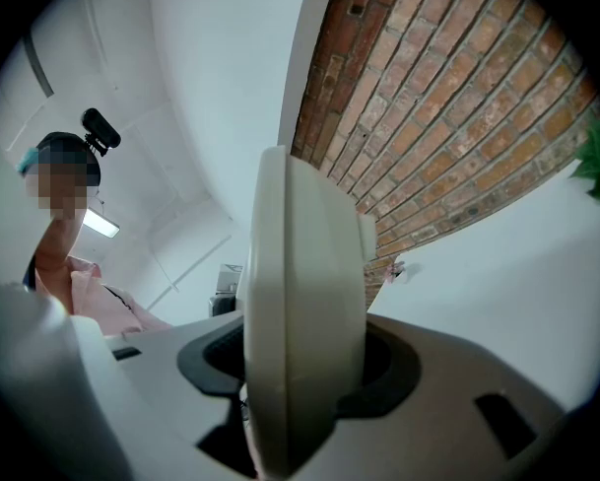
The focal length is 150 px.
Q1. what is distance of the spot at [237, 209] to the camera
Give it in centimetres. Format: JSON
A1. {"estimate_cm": 155.5}

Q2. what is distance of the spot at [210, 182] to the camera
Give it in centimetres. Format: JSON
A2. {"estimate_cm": 173.4}

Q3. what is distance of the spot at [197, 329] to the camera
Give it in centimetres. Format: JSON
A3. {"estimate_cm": 6.7}

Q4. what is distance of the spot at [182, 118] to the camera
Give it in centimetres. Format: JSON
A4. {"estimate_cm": 92.2}

